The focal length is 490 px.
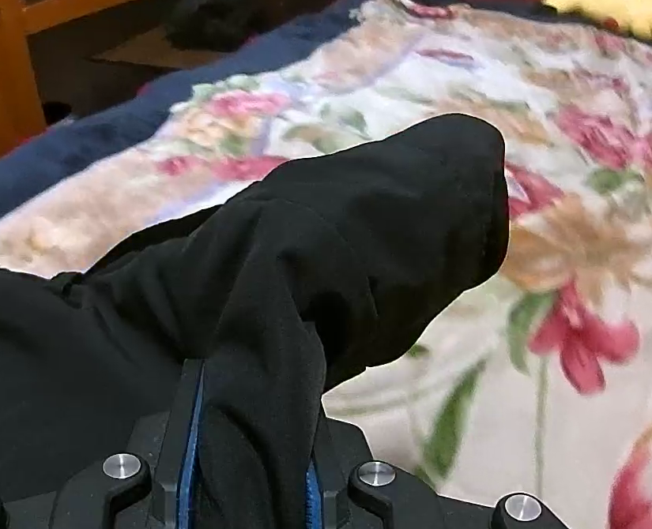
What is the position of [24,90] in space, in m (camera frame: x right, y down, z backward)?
(-0.702, -0.418, -0.941)

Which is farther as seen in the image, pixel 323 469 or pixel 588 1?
pixel 588 1

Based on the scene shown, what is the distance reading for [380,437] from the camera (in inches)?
11.10

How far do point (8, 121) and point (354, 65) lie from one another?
2.638 ft

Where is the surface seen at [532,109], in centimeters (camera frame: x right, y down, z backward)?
(34.8, -24.8, -72.4)

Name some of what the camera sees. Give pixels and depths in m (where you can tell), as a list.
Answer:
- yellow plush toy [619, 2]: 1.087 m
- black garment [180, 294]

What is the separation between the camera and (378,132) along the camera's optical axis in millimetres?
605

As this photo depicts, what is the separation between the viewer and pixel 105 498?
64 millimetres

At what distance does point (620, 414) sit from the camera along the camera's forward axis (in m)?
0.293

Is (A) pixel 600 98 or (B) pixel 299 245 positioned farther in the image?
(A) pixel 600 98

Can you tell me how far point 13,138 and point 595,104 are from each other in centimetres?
128.2

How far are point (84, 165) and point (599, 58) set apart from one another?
1.193 meters

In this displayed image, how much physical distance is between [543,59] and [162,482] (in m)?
1.184

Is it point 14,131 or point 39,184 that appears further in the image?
point 14,131

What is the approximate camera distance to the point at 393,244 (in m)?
0.139

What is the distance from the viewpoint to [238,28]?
3.459 feet

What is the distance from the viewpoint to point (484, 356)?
1.094ft

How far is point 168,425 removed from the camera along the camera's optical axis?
85mm
